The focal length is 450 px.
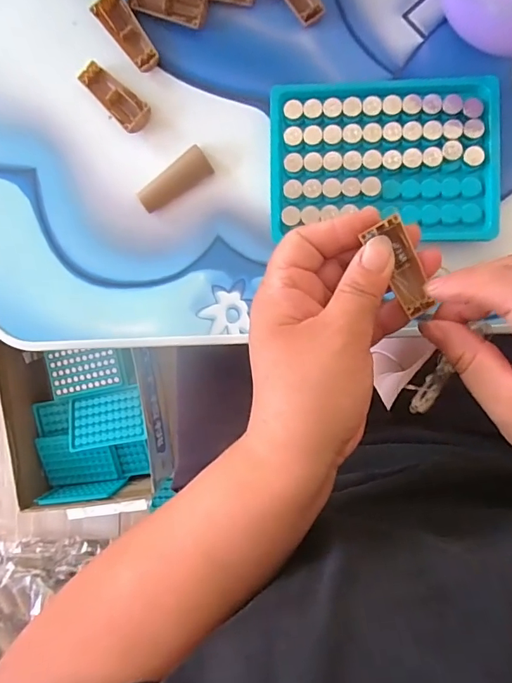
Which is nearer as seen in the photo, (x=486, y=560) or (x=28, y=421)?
(x=486, y=560)

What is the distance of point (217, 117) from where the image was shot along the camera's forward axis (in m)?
0.286

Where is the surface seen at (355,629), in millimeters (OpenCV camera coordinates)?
(37, 107, 167)

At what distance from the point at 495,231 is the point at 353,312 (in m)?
0.125

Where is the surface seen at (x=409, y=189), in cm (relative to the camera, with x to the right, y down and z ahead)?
(9.2, -9.1, 26.9)

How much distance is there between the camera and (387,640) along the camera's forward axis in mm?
162

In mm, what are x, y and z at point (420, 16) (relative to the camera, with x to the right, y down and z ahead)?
(101, -200, 277)

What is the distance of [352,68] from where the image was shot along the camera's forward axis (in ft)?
0.920

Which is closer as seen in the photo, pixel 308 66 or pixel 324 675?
pixel 324 675

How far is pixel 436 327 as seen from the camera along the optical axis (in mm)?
225

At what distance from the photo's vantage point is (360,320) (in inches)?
7.92

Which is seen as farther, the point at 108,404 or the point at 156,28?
the point at 108,404

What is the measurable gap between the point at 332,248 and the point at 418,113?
0.110 m

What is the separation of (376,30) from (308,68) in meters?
0.048

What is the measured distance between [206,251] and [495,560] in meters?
0.223

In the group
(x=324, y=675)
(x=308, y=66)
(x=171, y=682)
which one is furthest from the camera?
(x=308, y=66)

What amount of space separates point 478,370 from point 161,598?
18.4cm

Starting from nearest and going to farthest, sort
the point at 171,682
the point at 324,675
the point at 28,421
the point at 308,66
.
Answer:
the point at 324,675 < the point at 171,682 < the point at 308,66 < the point at 28,421

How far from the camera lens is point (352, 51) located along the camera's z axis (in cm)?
28.1

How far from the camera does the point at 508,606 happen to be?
0.559 feet

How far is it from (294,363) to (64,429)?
0.688 meters

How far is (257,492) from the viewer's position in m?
0.201

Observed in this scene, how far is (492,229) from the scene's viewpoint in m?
0.263
